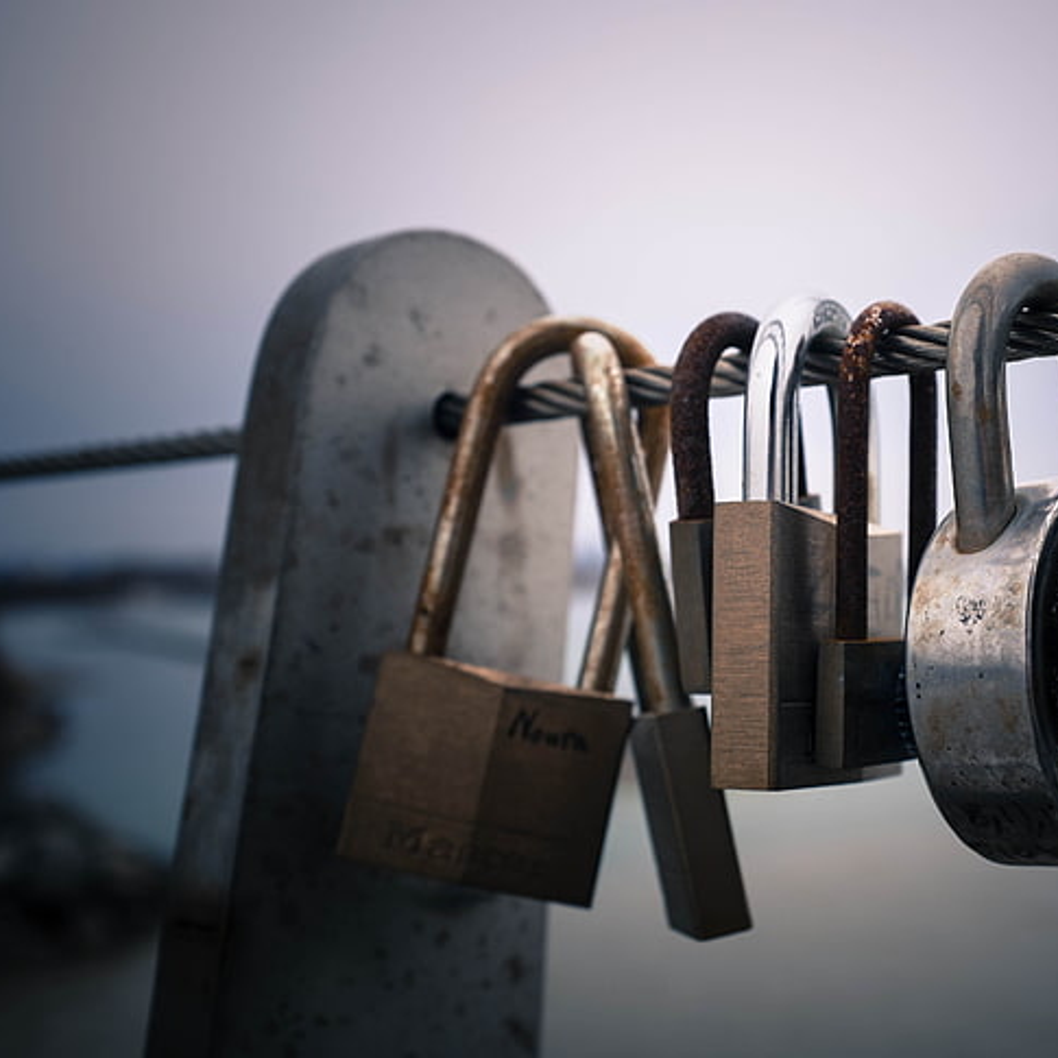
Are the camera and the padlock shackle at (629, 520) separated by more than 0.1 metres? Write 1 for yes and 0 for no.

1

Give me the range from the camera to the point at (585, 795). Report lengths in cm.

20.1 centimetres

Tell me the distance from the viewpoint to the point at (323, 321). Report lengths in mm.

237 millimetres

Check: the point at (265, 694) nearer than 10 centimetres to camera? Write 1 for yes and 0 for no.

0

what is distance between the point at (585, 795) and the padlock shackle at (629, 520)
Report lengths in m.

0.037 metres

